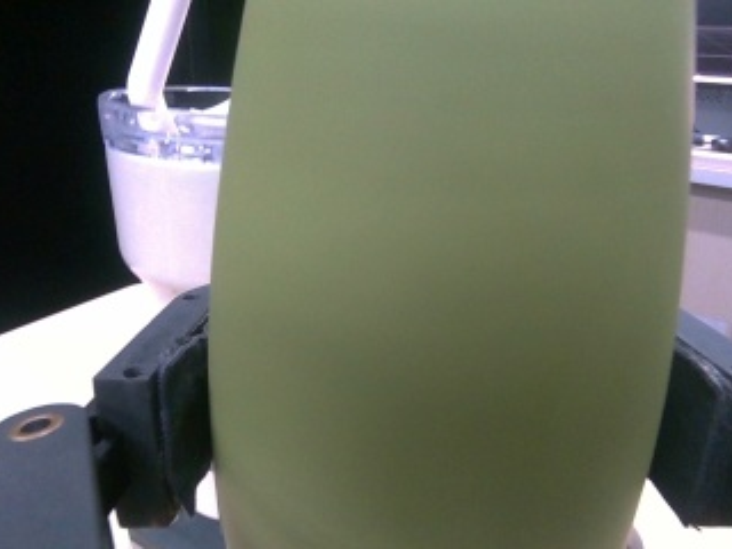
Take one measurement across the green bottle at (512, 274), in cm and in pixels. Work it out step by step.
Real span: about 5.7 cm
Endpoints: (213, 274), (678, 274)
Span in pixels = 678 - 213 = 465 px
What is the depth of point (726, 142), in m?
1.294
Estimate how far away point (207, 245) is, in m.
0.188
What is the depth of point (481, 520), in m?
0.063
